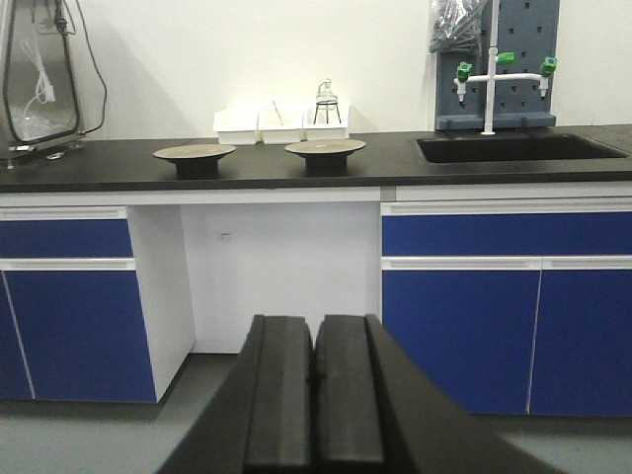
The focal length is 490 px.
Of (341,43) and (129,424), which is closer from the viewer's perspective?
(129,424)

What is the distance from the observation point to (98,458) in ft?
4.455

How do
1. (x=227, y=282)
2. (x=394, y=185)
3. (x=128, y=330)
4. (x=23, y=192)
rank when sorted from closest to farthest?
(x=394, y=185) → (x=23, y=192) → (x=128, y=330) → (x=227, y=282)

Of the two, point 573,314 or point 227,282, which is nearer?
point 573,314

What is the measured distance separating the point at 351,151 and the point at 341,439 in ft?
3.949

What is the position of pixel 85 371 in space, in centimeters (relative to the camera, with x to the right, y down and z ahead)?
(-68.3, 44.1, 147.2)

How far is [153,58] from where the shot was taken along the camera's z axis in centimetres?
189.5

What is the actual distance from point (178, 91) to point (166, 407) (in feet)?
3.808

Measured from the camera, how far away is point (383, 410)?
0.268ft

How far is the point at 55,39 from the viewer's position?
173.4 centimetres

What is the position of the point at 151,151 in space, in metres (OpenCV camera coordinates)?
(-0.560, -0.248, 1.685)

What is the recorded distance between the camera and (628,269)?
46.54 inches

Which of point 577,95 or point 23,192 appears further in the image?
point 577,95

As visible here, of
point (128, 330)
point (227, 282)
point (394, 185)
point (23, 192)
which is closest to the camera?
point (394, 185)

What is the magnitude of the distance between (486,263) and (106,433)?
118.5cm

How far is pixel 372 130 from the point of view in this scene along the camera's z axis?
6.161 ft

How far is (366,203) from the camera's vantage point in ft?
5.155

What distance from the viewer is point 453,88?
1762mm

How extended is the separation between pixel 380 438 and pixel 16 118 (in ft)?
5.823

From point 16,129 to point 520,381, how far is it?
1635mm

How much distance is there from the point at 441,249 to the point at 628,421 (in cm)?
76.0

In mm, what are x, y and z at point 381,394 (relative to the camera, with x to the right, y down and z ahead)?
(11, 29, 84)

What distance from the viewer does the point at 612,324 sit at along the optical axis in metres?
1.225
